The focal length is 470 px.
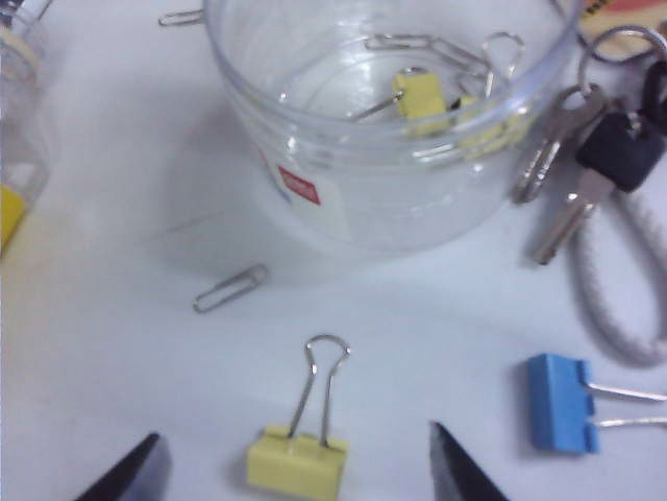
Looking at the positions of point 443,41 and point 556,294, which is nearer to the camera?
point 556,294

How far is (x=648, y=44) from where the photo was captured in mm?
177

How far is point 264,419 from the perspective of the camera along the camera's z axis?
147mm

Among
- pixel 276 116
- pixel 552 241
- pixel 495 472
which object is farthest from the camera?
pixel 552 241

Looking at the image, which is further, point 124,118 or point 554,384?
point 124,118

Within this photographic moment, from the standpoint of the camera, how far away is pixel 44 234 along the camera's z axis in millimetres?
184

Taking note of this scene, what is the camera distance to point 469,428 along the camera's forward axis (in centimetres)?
14.0

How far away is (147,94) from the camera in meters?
0.205

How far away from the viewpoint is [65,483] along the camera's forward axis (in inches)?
5.77

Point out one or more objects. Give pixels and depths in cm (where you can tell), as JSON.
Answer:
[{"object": "blue binder clip", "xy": [563, 402], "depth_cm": 13.1}, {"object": "loose paper clip", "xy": [229, 288], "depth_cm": 16.6}, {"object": "round transparent plastic box", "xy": [312, 157]}]

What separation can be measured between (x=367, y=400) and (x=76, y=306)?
0.109m

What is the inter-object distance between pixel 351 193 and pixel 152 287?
84mm

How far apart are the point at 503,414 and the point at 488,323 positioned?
0.090 ft

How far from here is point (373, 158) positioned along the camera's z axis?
11.8 centimetres

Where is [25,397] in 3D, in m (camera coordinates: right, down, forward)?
(-0.106, 0.049, 0.159)

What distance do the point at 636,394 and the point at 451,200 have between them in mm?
81

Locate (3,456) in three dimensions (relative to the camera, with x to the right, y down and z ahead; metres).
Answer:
(-0.109, 0.066, 0.152)

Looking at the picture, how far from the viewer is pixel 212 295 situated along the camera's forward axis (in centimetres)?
16.5
